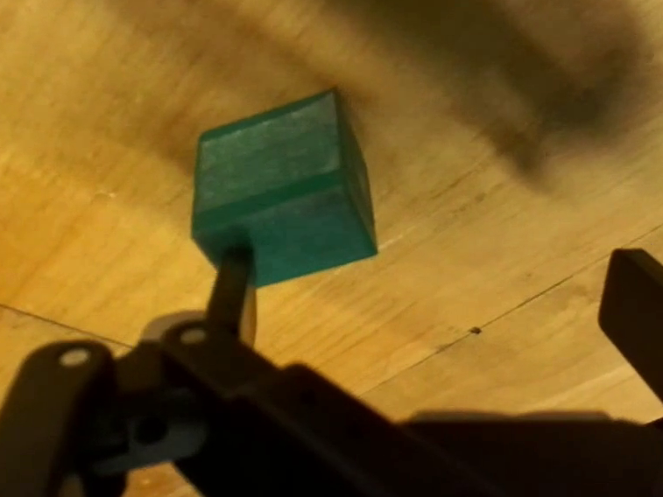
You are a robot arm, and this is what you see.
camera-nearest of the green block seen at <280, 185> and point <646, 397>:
the green block seen at <280, 185>
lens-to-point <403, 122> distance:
6.8 inches
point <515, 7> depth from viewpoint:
5.9 inches
